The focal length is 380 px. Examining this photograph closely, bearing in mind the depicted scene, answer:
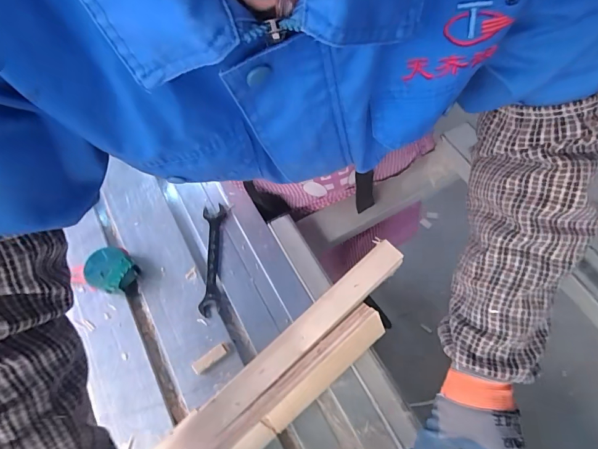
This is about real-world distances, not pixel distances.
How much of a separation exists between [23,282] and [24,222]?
0.05 m

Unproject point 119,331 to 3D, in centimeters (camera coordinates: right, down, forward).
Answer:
(-25.0, 14.9, 53.3)

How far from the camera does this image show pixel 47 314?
308mm

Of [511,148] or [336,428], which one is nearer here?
[511,148]

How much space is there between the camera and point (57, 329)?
0.33 metres

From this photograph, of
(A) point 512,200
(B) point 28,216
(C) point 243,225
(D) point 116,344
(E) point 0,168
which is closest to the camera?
(E) point 0,168

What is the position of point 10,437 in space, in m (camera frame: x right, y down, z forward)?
(-0.214, 0.158, 0.285)

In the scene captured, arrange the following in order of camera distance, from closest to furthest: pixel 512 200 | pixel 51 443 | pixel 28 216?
pixel 28 216, pixel 51 443, pixel 512 200

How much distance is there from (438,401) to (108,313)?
44.2 centimetres

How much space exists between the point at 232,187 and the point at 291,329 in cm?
25.5

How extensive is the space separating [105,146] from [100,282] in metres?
0.35

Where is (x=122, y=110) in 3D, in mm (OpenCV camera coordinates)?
(-108, -69, 233)

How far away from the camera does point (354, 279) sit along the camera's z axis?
52.0cm

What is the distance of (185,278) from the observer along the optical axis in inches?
22.14

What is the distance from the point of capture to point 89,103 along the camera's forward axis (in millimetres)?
224

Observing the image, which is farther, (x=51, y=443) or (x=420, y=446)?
(x=420, y=446)

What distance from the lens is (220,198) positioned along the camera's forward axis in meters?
0.62

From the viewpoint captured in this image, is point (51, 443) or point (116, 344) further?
point (116, 344)

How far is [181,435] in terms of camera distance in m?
0.46

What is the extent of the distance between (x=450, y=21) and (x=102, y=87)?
206mm

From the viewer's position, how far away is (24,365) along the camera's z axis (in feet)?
0.96

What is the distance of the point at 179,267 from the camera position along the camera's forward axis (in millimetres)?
570

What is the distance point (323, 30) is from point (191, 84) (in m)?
0.09
